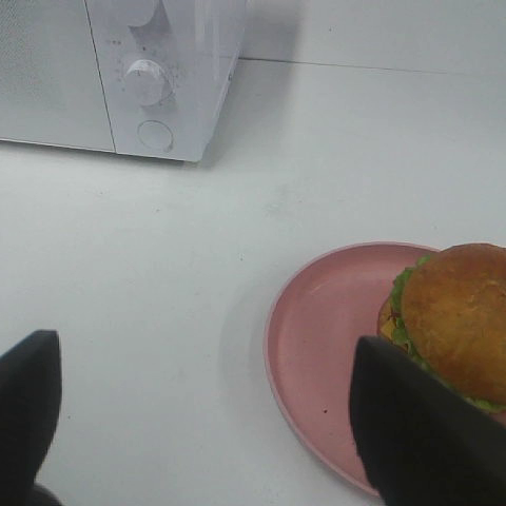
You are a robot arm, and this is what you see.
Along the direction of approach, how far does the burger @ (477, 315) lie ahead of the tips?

17 cm

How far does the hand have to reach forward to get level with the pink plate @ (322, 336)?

25 cm

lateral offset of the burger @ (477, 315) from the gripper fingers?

right 16 cm

